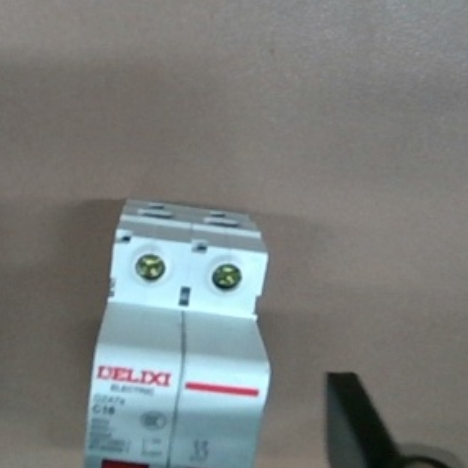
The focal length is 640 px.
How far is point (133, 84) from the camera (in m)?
0.180
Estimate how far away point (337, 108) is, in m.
0.182
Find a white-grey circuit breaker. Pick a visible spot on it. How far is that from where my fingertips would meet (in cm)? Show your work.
Where the fingertips would meet: at (151, 390), depth: about 16.4 cm
White-grey circuit breaker: at (182, 355), depth: about 12.9 cm
Forward = object depth - fingertip depth = 12.9 - 16.4 = -3.5 cm
Right of the fingertips: about 0.9 cm
Down from the fingertips: about -2.0 cm
Straight-line distance = sqrt(forward^2 + right^2 + down^2) = sqrt((-3.5)^2 + 0.9^2 + (-2.0)^2) = 4.1 cm
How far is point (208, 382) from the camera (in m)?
0.127
